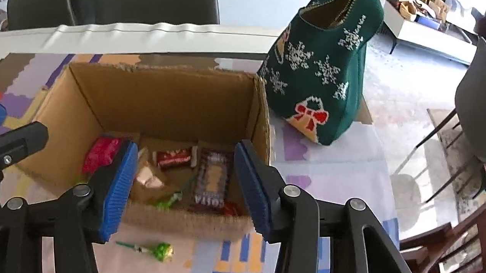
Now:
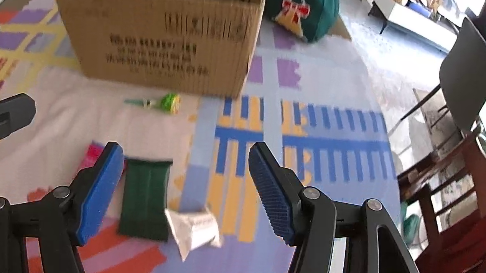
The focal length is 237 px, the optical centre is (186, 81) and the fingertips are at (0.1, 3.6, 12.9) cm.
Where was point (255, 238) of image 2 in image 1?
out of view
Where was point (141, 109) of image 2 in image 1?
[134, 252]
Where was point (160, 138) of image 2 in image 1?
out of view
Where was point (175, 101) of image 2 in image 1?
[168, 252]
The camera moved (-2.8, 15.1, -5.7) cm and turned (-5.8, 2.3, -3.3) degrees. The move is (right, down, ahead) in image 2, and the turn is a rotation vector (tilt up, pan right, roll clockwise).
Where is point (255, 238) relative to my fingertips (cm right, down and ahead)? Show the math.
Same point in image 1: out of view, so can't triangulate
Depth ≈ 20.0 cm
Right of the camera ≈ 7.3 cm
Down from the camera ≈ 16.4 cm
From the fingertips = (right, down, depth) - fingertips = (7.3, 16.4, 20.0) - (0.1, 3.6, 12.9) = (7.2, 12.8, 7.1) cm
Would the fingertips close on that exact spot? no
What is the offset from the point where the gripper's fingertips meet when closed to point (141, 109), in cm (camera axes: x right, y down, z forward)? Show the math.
Same point in image 1: (134, 252)
Lens distortion: too large to triangulate
Depth ≈ 31.1 cm
Right of the camera = (x - centre x) × depth / focal length = (141 - 186) × 31.1 / 237 = -5.9 cm
Down from the camera = (y - centre y) × depth / focal length = (109 - 81) × 31.1 / 237 = 3.7 cm
From the fingertips = (right, down, depth) - fingertips = (-5.9, 3.7, 31.1) - (0.1, 3.6, 12.9) = (-6.0, 0.1, 18.2) cm
Would the fingertips close on that exact spot? no
